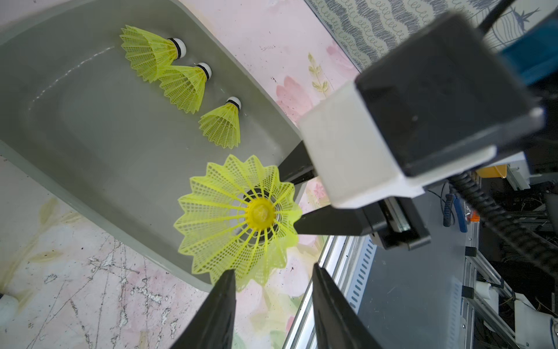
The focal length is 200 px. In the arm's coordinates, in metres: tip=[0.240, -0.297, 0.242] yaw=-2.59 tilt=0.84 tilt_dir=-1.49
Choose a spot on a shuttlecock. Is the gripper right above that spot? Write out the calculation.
Shuttlecock: pixel (152, 52)
Going straight down, the gripper lands at: (254, 269)
Gap right in the image ≈ -0.097 m
Gap up in the image ≈ 0.235 m
Image right, in the arm's axes = (cos(yaw), sin(yaw)) = (cos(-2.59), sin(-2.59)) = (-0.852, -0.524)
Image up, in the arm's axes = (-sin(yaw), cos(yaw)) = (0.524, -0.852)
Move = gap right × image right + gap up × image up = -0.097 × (-0.852, -0.524) + 0.235 × (0.524, -0.852) = (0.206, -0.149) m
New position = tip + move = (0.240, -0.297) + (0.206, -0.149) = (0.446, -0.446) m
Length of the move = √(0.206² + (-0.149)²) = 0.254 m
Lined up (within 0.02 m)? 0.254 ≥ 0.02, so no
